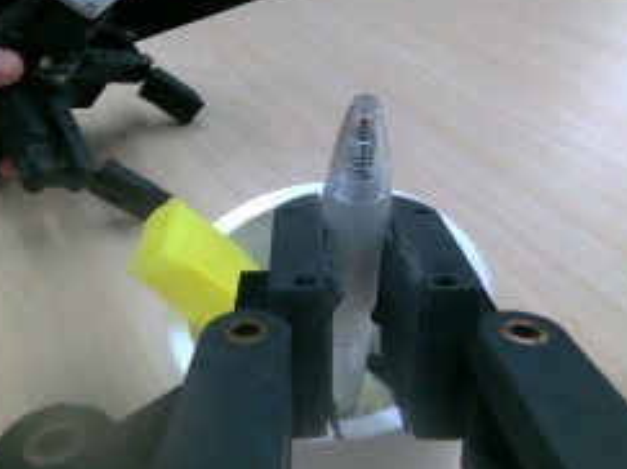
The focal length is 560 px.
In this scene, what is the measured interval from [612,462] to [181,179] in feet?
1.040

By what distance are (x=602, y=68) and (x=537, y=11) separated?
100 millimetres

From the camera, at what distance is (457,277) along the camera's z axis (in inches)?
3.12

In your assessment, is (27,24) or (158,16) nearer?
(27,24)

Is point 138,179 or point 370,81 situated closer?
point 138,179

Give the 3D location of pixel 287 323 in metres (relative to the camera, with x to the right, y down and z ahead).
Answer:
(-0.004, 0.012, 0.077)

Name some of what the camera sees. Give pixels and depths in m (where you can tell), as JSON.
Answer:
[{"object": "translucent grey pen", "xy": [354, 173], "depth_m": 0.094}, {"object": "yellow highlighter", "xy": [184, 261], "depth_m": 0.135}, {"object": "white cup", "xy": [476, 256]}]

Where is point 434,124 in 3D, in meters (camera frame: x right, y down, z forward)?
(0.078, -0.071, 0.361)

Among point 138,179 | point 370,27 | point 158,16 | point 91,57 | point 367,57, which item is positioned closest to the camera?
point 138,179

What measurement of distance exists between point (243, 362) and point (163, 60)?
444 millimetres

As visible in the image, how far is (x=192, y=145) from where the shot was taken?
369mm

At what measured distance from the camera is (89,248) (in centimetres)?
30.7

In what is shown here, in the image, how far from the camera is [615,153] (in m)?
0.325

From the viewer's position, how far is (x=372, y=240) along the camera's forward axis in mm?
97

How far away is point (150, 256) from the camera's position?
135 millimetres

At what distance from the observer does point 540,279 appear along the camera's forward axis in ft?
0.871

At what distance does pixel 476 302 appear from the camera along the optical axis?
0.077 m

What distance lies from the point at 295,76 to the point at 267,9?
0.437 ft
